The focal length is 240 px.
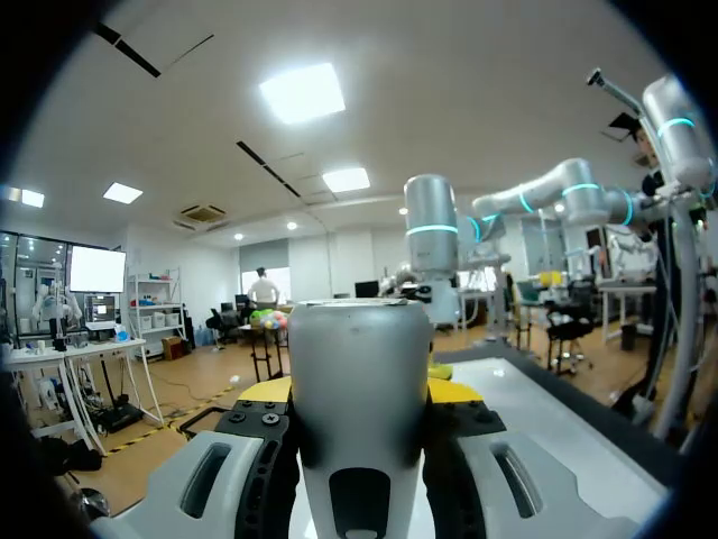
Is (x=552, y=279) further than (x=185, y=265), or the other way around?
(x=185, y=265)

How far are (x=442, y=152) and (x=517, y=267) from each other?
10.899 ft

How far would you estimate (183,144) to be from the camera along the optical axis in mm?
1596

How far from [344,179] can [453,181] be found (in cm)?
175.3

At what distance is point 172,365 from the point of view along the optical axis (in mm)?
2662

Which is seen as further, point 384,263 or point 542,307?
point 384,263

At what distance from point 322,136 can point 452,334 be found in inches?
145.68

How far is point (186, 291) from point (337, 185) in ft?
12.61

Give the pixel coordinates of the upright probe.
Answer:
(359,449)

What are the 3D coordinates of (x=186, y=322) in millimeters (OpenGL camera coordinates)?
(-3685, -934, -3860)

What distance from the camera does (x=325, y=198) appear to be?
12.666ft

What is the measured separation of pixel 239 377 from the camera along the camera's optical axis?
2.54 metres

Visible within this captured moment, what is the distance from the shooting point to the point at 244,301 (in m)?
4.96

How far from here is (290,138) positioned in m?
2.10

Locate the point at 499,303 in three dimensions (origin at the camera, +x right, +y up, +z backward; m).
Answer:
(1.271, -0.244, -1.975)

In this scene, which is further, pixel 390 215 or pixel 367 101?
pixel 390 215

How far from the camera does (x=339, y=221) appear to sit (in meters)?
4.80

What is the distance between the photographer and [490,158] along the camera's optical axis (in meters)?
2.67
